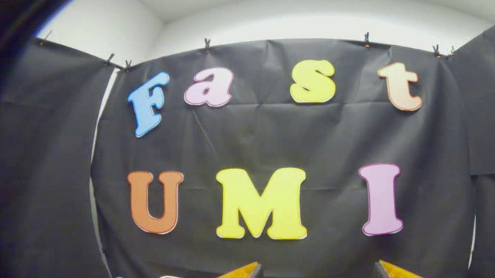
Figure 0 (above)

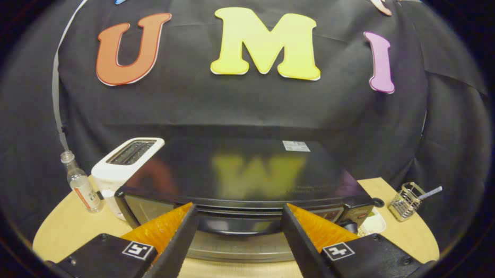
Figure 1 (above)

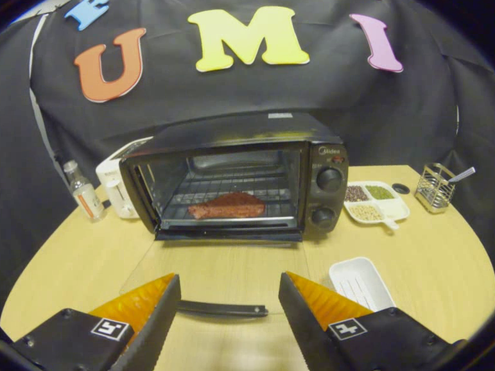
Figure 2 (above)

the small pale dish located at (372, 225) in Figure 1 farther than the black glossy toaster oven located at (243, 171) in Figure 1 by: 5.6 cm
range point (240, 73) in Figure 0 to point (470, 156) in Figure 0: 113.6 cm
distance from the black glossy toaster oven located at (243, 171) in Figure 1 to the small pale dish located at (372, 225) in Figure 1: 38.1 cm
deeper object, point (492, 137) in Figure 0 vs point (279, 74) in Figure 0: Point (279, 74) in Figure 0
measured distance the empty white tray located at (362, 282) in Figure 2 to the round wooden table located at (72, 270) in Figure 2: 55.0 cm
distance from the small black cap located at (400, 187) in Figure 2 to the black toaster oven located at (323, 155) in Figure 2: 37.1 cm
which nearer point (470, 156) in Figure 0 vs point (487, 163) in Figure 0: Point (487, 163) in Figure 0
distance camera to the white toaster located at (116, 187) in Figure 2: 37.5 cm
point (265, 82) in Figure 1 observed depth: 49.3 cm
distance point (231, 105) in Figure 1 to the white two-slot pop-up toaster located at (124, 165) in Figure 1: 35.2 cm
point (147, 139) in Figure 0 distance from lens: 102.7 cm
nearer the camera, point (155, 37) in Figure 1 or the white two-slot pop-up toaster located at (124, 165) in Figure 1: The white two-slot pop-up toaster located at (124, 165) in Figure 1
